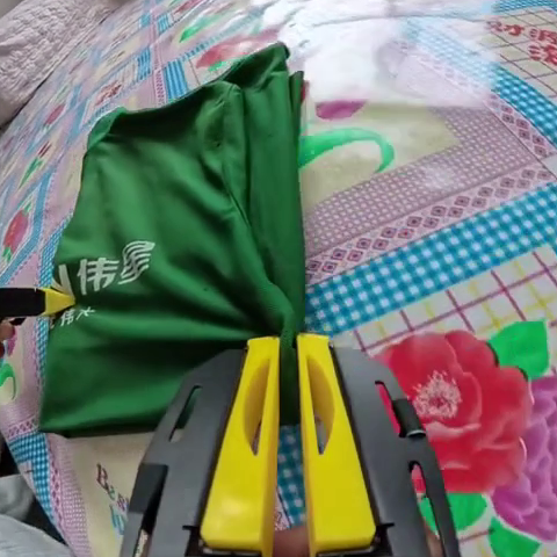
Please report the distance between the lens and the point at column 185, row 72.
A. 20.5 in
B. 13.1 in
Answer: A.
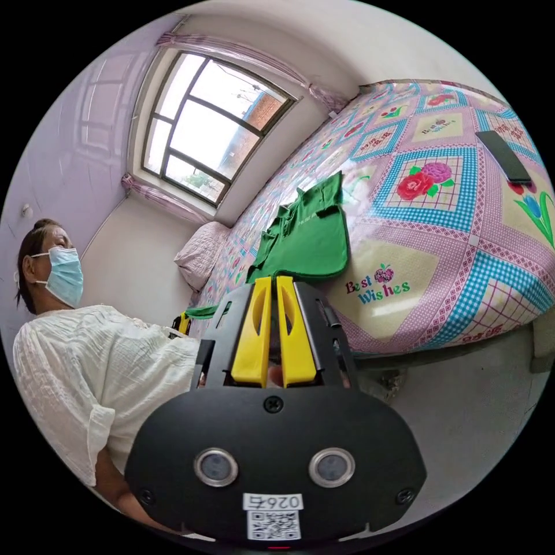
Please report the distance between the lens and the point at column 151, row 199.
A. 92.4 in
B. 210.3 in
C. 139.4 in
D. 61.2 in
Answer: A.
